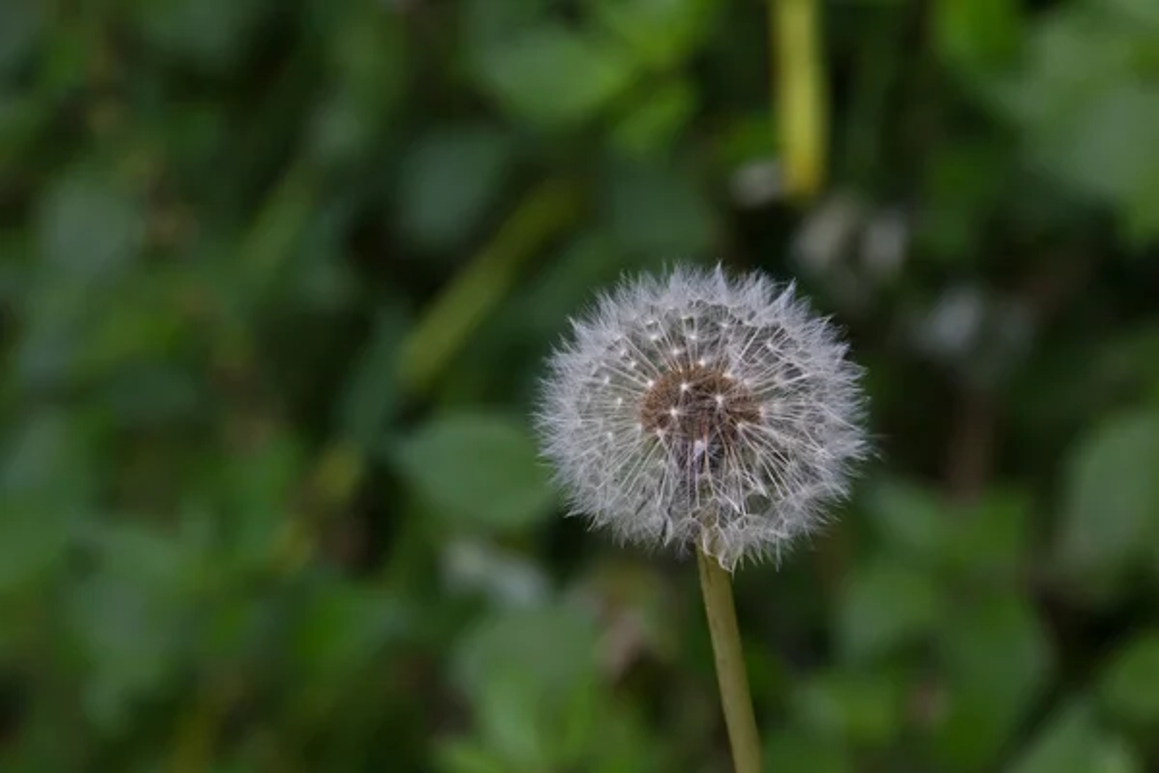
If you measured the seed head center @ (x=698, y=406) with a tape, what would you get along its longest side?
1.6 centimetres

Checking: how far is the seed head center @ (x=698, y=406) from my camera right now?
37.0 centimetres

